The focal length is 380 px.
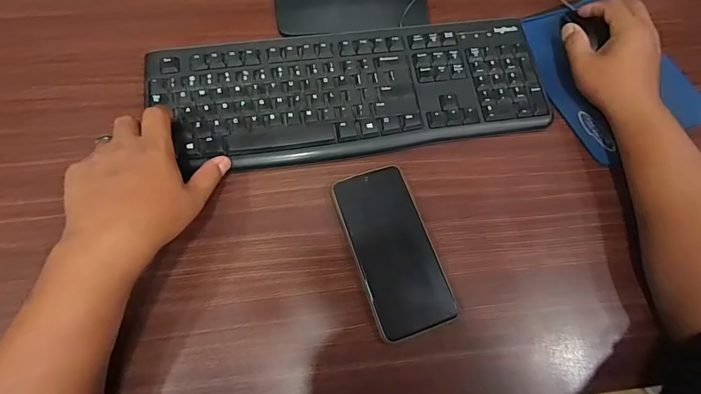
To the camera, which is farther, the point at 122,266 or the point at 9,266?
the point at 9,266

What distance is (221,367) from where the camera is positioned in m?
0.335

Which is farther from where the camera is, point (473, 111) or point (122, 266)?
point (473, 111)

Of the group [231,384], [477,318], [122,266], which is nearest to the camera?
[122,266]

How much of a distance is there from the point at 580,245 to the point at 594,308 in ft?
0.212

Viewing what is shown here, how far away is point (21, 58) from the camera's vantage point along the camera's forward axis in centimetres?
41.8

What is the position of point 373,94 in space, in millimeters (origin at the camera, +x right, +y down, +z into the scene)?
(25, -112, 413)

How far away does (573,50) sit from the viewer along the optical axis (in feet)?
1.408

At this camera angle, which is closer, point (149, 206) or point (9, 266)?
point (149, 206)

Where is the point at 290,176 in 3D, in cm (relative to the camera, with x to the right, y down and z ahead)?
(-6.2, -2.1, 39.2)

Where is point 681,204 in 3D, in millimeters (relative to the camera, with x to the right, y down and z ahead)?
(298, 7, 339)

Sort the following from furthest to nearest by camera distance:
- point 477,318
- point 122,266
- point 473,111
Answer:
point 473,111, point 477,318, point 122,266

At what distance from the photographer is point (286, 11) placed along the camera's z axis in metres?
0.463

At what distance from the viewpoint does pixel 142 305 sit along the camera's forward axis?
346 mm

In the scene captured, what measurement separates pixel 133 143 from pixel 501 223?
1.177 feet

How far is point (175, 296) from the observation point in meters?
0.350

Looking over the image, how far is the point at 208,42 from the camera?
1.426ft

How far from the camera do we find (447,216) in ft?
1.288

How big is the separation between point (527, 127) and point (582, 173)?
7.9 centimetres

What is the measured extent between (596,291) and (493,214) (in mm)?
125

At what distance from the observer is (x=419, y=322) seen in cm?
34.8

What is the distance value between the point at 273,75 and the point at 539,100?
0.300 metres

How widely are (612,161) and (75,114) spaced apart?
591mm
